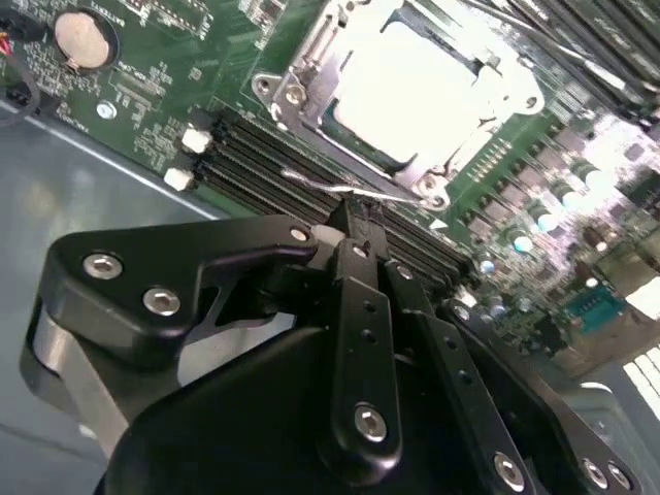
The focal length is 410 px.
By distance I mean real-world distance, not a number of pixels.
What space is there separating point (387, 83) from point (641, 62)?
9.6 cm

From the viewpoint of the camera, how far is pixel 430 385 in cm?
8.4

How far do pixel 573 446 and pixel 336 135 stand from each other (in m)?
0.136

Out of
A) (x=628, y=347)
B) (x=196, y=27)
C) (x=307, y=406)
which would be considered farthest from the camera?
(x=628, y=347)

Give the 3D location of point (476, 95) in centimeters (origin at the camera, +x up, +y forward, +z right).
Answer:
(5.9, 16.0, 5.8)

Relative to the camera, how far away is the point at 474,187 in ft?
0.614

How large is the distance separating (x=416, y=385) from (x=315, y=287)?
0.128ft

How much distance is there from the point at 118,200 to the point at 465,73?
149mm

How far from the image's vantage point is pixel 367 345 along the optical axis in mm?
80

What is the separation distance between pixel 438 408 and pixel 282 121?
0.131 m

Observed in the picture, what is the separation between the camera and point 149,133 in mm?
180

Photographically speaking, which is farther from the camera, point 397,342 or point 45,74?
point 45,74

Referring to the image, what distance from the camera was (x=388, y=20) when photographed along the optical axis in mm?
147

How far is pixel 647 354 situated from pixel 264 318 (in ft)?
0.624

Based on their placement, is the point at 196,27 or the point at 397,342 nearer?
the point at 397,342

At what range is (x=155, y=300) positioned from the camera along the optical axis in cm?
6.9

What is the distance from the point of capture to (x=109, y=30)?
15.6 cm

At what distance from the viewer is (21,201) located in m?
0.168

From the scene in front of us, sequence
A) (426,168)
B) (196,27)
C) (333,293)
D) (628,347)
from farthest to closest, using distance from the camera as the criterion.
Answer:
(628,347), (426,168), (196,27), (333,293)

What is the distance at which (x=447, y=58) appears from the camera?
5.96 inches

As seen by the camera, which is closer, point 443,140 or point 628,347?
point 443,140

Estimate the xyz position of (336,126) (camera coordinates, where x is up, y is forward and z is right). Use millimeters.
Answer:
(50, 171, 4)

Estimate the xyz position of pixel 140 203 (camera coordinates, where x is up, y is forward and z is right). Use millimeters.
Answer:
(18, 176, -81)
